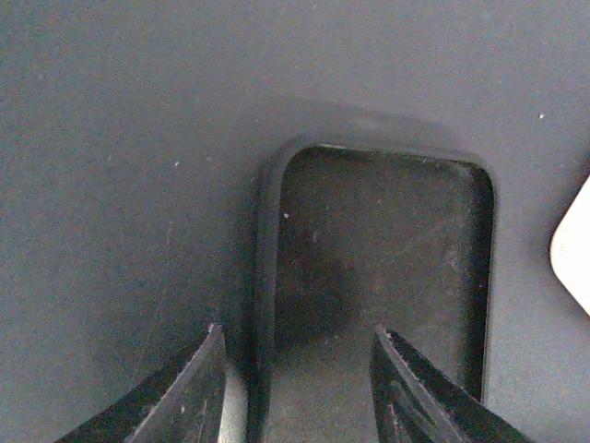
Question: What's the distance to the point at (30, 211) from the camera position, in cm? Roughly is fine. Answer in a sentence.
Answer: The distance between the lens and the point at (30, 211) is 8 cm.

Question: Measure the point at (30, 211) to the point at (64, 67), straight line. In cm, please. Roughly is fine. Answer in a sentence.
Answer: Between the point at (30, 211) and the point at (64, 67), the distance is 4 cm.

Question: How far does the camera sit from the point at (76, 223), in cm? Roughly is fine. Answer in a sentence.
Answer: From the lens, the point at (76, 223) is about 9 cm away.

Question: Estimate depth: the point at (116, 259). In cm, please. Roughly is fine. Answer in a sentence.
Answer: Seen from the camera, the point at (116, 259) lies at a depth of 9 cm.

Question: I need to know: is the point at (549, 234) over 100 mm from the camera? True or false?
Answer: true

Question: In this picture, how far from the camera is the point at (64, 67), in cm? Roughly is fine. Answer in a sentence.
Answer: The point at (64, 67) appears at a camera distance of 9 cm.

